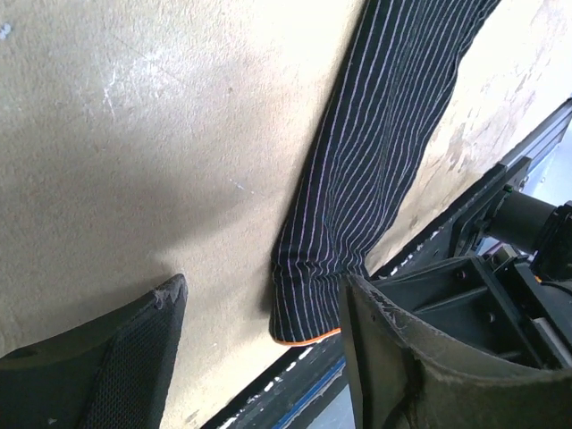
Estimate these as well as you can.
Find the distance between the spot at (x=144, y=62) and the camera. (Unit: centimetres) Roughly 10.6 centimetres.
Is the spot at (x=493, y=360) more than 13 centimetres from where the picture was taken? No
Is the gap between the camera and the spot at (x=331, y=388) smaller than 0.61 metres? Yes
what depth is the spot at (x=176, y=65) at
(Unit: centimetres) I'd say 11.3 centimetres.
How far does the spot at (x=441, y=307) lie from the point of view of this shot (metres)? About 0.227 metres from the camera.
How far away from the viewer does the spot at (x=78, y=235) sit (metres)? I'd estimate 0.115 metres.
